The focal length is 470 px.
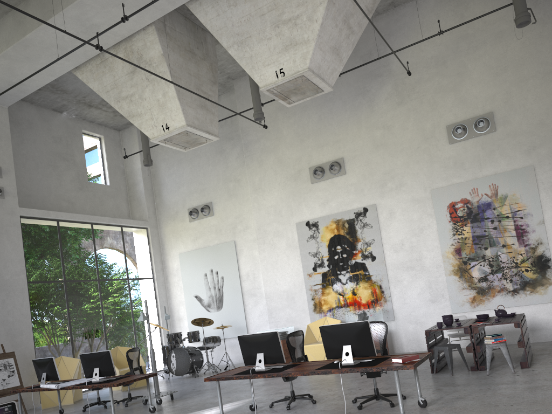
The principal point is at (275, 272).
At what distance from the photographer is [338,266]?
12707 mm

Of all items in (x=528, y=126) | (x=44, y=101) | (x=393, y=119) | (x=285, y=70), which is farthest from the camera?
(x=44, y=101)

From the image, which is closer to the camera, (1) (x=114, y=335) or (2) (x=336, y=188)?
(2) (x=336, y=188)

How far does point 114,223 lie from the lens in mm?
14920

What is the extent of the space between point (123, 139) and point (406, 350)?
12.0 meters

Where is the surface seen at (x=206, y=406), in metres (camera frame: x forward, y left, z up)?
(8.69, 1.28, -2.45)

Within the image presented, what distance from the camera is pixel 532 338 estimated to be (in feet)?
34.3

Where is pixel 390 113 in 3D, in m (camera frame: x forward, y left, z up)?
(11.98, -2.88, 4.03)

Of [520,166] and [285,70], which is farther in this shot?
[520,166]

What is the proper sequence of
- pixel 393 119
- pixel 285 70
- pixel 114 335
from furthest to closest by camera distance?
pixel 114 335, pixel 393 119, pixel 285 70

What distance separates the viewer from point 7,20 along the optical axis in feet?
32.8

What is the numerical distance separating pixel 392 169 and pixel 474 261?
303 cm

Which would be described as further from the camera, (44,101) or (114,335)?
(114,335)

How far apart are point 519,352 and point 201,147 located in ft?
36.6

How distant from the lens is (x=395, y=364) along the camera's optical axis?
5.77m

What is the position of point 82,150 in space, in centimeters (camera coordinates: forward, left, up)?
(1529, 626, 395)

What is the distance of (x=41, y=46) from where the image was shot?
10.1m

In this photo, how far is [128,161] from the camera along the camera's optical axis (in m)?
16.7

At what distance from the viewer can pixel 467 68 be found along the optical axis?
11053mm

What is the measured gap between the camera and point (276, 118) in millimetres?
13641

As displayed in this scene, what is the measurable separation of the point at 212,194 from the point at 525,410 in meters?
11.8

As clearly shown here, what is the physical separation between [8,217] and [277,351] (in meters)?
8.90

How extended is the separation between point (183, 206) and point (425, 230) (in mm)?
8195
